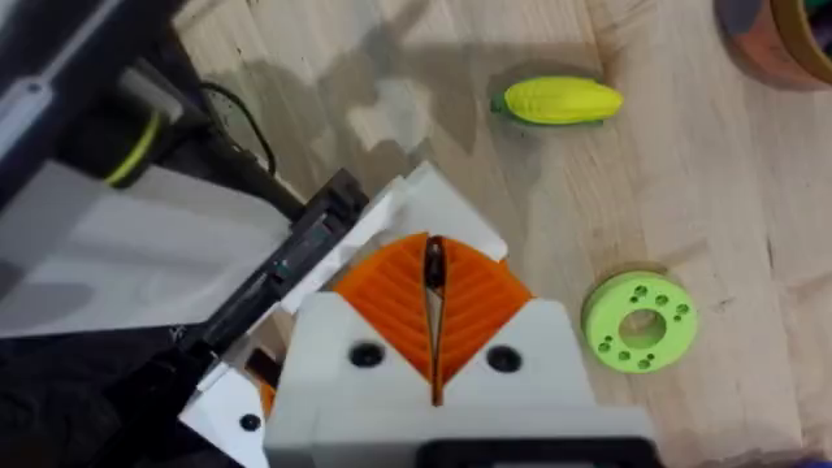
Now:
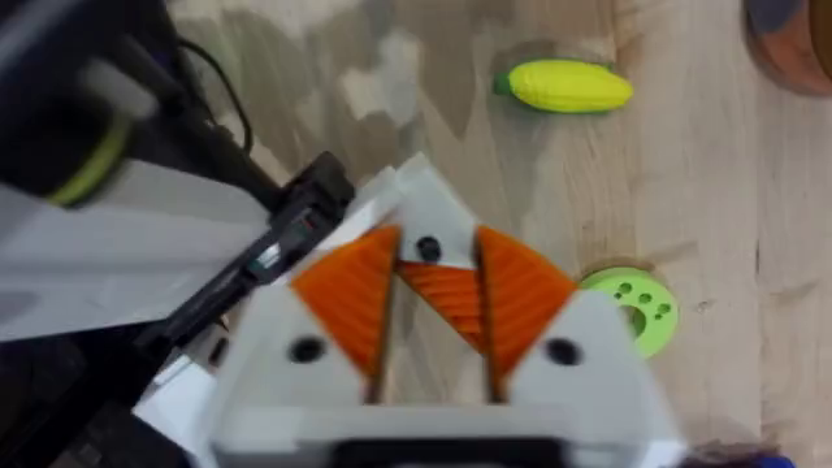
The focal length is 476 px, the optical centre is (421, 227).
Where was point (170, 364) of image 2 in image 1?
[211, 371]
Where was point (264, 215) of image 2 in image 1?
[286, 222]
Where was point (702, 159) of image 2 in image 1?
[700, 159]
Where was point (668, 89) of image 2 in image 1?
[657, 95]
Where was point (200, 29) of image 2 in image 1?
[223, 80]
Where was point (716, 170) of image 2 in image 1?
[715, 169]
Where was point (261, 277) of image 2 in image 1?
[287, 281]
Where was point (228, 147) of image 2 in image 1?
[252, 166]
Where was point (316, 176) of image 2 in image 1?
[331, 185]
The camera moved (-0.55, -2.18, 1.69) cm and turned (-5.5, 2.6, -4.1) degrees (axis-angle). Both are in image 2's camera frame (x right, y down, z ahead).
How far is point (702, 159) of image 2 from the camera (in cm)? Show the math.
Match in image 1: (700, 159)
Lens distortion: small
Without the rotation = (700, 159) rotated by (5.5, -2.6, 4.1) degrees = (682, 133)
Disparity in y = 133 - 159 = -26 px
Pixels from centre = 133 - 227 = -94 px
Depth = (focal length * move down - pixels from centre * move ahead) / disparity = (476 * (-2.18) - (-94) * 1.69) / (-26) = (-1037.68 - (-158.86)) / (-26) = -878.82 / (-26) = 33.8 cm
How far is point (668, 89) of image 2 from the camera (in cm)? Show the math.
Match in image 1: (657, 95)
Lens distortion: small
Without the rotation = (657, 95) rotated by (5.5, -2.6, 4.1) degrees = (648, 65)
Disparity in y = 65 - 89 = -24 px
Pixels from centre = 65 - 227 = -162 px
Depth = (focal length * move down - pixels from centre * move ahead) / disparity = (476 * (-2.18) - (-162) * 1.69) / (-24) = (-1037.68 - (-273.78)) / (-24) = -763.9 / (-24) = 31.8 cm
